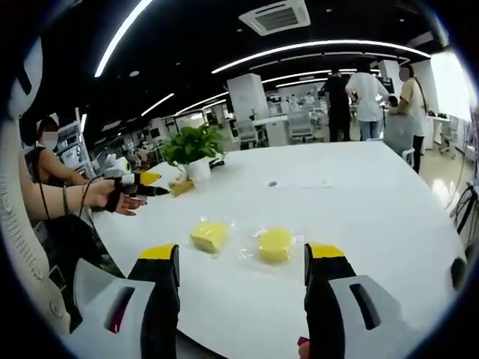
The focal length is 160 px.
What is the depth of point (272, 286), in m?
0.26
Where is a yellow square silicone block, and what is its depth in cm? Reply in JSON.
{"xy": [208, 235], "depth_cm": 39.8}
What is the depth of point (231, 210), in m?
0.56
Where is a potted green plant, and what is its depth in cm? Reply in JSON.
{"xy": [190, 149], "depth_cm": 75.3}
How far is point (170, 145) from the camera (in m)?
0.80
